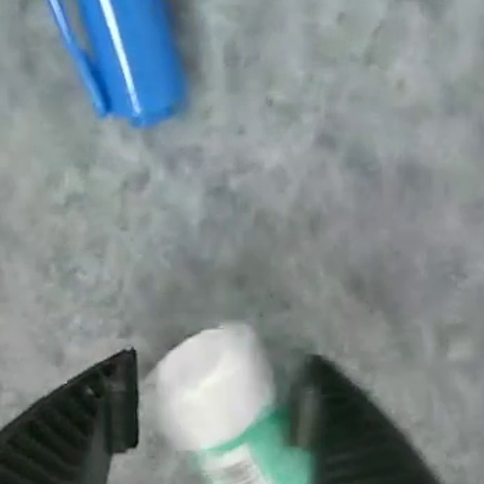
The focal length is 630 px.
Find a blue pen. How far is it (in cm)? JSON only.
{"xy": [120, 28], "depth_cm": 8.9}
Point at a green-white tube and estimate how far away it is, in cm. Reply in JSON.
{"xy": [223, 431], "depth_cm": 11.2}
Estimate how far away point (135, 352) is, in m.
0.125
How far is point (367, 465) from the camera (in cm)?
9.7
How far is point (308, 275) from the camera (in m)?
0.118
